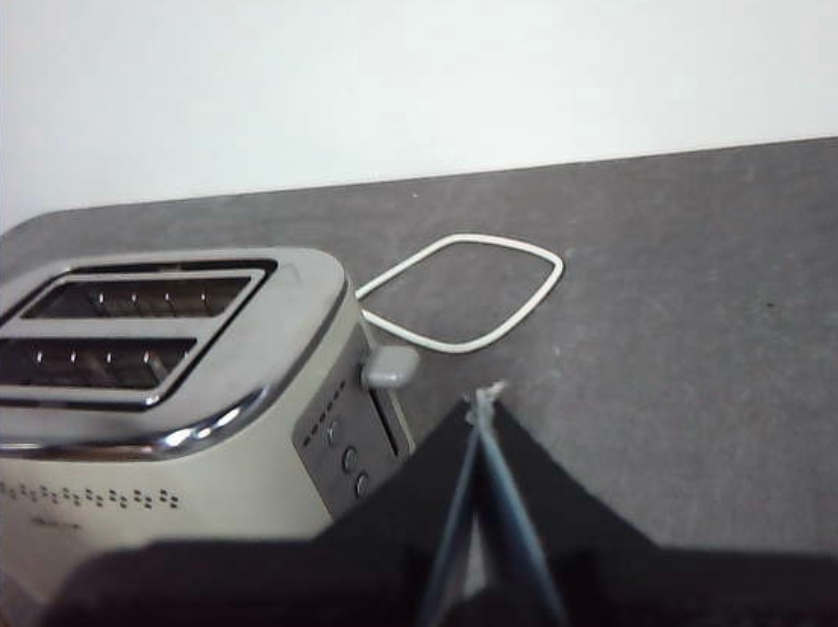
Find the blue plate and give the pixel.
not in the image

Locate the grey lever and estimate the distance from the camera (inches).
<390, 364>, 14 inches

